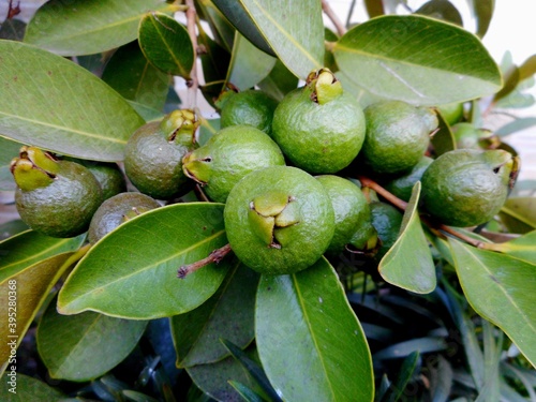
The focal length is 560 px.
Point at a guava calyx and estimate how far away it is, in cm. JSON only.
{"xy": [33, 168], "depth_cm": 16.5}
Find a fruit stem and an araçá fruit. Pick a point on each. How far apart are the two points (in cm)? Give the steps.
Fruit stem: pixel (423, 219), depth ≈ 19.6 cm
Araçá fruit: pixel (279, 220), depth ≈ 13.9 cm
Difference in the image plane ≈ 5.1 cm
Depth difference = 19.6 − 13.9 = 5.7 cm
Straight-line distance = √(difference in the image plane² + depth difference²) = √(5.1² + 5.7²) = 7.6 cm
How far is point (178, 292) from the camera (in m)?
0.16
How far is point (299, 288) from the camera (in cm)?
17.0
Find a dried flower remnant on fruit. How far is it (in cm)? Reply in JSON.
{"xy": [272, 217], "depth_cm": 13.9}
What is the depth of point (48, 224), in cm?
17.3
